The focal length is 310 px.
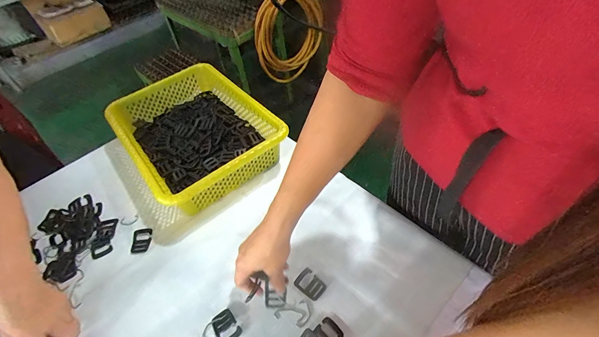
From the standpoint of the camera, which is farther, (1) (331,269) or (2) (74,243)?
(2) (74,243)

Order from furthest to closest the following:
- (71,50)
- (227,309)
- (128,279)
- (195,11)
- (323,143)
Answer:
(71,50), (195,11), (128,279), (227,309), (323,143)

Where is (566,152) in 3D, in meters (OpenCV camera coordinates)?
(0.205, -0.012, 0.237)

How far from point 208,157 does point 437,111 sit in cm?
44.0

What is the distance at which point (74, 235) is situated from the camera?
550 millimetres

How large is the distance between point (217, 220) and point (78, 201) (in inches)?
11.24

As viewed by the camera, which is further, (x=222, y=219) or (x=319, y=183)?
(x=222, y=219)

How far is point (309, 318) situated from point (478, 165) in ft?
0.969

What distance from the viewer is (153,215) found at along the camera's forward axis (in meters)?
0.570

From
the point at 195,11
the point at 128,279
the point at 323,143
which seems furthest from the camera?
the point at 195,11

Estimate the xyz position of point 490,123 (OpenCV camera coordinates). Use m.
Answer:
(0.181, -0.043, 0.294)

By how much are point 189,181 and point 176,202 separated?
11.6 centimetres

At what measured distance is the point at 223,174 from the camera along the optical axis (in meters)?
0.522

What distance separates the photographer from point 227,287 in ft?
1.535

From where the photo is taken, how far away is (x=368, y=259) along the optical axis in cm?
48.2

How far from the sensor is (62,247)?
53.6cm

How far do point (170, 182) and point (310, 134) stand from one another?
1.202 feet

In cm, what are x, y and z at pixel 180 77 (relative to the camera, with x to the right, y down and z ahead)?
(-28.6, -22.0, 74.3)

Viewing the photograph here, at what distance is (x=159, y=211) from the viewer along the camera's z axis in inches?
22.69

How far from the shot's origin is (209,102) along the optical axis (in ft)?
2.424

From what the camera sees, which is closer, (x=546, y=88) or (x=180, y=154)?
(x=546, y=88)

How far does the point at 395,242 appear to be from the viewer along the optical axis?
1.615 feet

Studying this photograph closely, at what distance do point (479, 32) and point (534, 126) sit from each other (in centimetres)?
9.0
